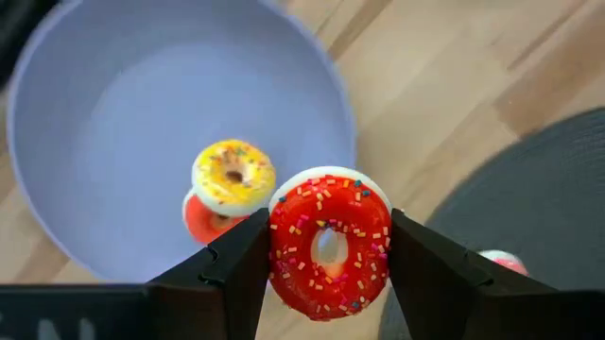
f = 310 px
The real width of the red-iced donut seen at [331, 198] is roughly three centimetres.
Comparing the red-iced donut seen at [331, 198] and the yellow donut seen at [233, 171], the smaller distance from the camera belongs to the red-iced donut.
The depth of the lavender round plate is nineteen centimetres.
